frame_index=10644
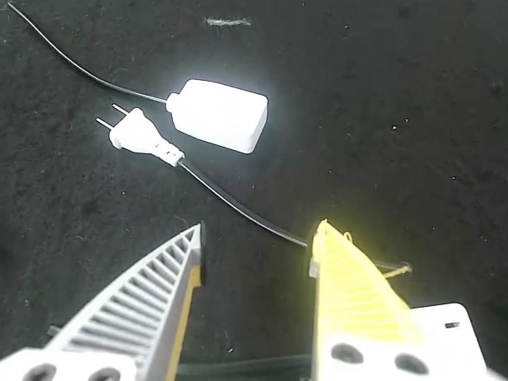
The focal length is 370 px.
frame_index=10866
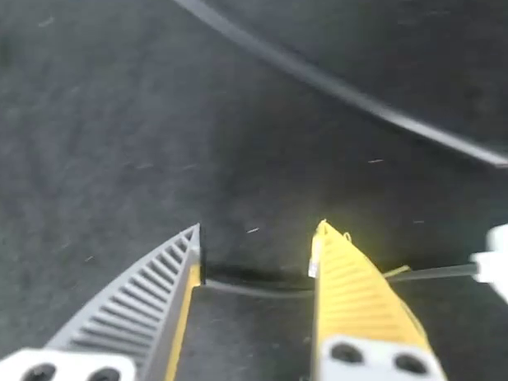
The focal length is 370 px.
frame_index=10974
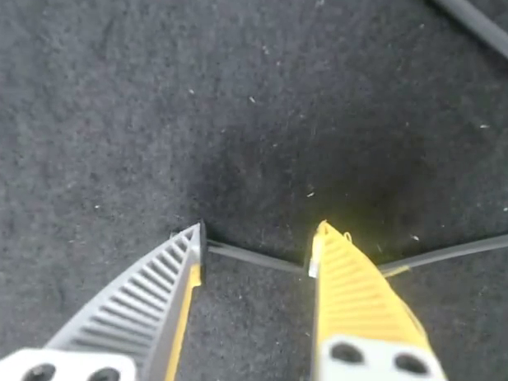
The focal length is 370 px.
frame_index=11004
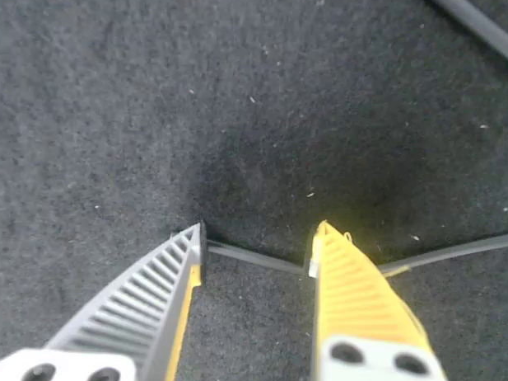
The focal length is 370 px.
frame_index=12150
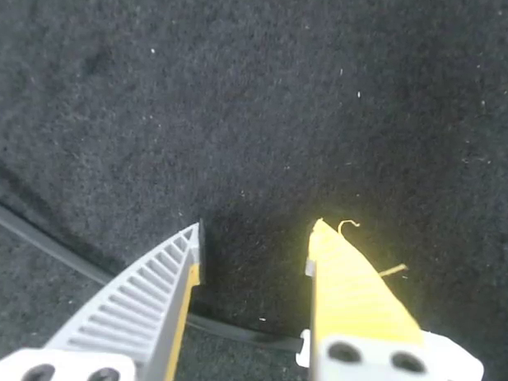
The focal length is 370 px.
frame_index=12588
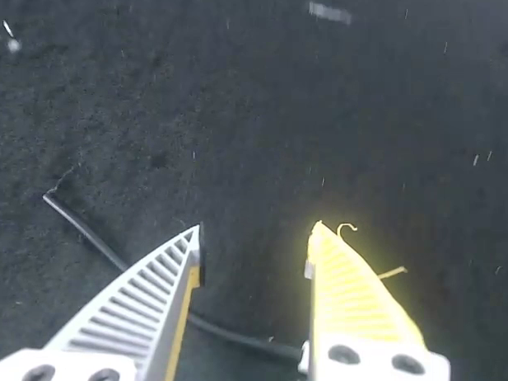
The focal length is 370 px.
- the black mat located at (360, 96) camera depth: 23.0cm
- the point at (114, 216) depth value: 17.7cm
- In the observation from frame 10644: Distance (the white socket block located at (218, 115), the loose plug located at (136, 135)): 4.6cm
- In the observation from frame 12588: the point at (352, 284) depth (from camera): 9.4cm
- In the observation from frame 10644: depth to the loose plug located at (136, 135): 20.1cm
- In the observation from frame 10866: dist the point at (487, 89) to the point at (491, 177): 3.3cm
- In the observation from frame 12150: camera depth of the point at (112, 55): 11.9cm
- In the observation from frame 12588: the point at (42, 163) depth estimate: 18.2cm
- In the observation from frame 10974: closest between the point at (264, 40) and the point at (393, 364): the point at (393, 364)
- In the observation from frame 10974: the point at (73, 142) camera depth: 11.0cm
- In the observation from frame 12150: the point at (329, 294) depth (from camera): 9.2cm
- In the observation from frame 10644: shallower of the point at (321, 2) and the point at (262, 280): the point at (262, 280)
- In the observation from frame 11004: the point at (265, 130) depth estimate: 11.8cm
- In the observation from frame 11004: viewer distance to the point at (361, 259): 10.3cm
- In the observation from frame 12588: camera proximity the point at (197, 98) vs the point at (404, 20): the point at (197, 98)
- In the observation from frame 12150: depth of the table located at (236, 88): 12.4cm
